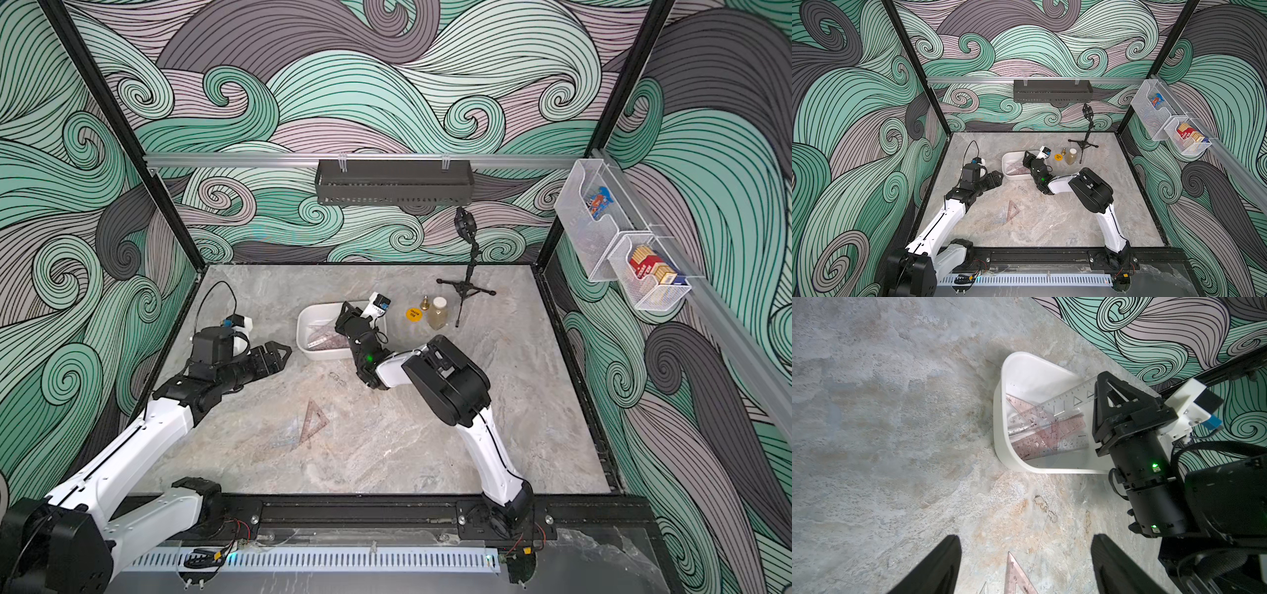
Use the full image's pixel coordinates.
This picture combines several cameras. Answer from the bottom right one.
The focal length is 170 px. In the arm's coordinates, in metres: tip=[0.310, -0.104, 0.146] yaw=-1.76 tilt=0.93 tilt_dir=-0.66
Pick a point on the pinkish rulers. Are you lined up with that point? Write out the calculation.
Pinkish rulers: pixel (1049, 441)
Where the gripper would land if lowered straight down: (969, 524)
Offset right in the picture ~ 0.127 m
Offset up in the picture ~ 0.125 m
Picture right, in the arm's axes = (cos(yaw), sin(yaw)) = (cos(-1.76), sin(-1.76)) = (-0.188, -0.982)
Picture up, in the arm's axes = (-sin(yaw), cos(yaw)) = (0.982, -0.188)
Move = offset right * picture right + offset up * picture up = 0.127 * (-0.188, -0.982) + 0.125 * (0.982, -0.188) = (0.099, -0.148) m
Goal = tip + move = (0.310, -0.104) + (0.099, -0.148) = (0.409, -0.252) m
Length of the move = sqrt(0.099**2 + (-0.148)**2) = 0.178 m
Lined up (within 0.02 m)? 0.178 >= 0.02, so no
